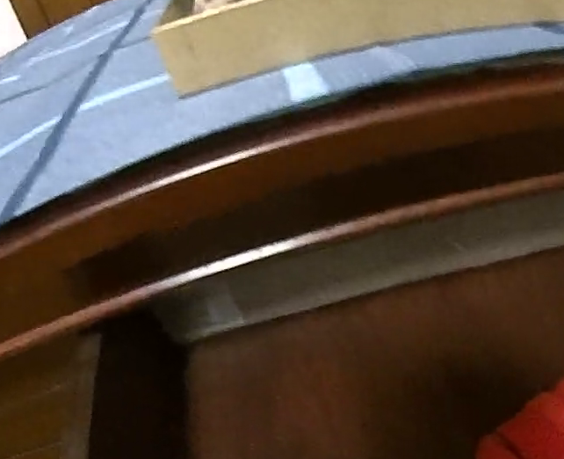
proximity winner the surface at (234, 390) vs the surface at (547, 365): The surface at (547, 365).
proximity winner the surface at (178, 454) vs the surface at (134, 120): The surface at (134, 120).
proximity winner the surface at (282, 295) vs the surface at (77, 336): The surface at (77, 336).
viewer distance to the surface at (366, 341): 0.280 m.
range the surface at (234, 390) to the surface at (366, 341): 0.076 m.
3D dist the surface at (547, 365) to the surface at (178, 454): 0.192 m.
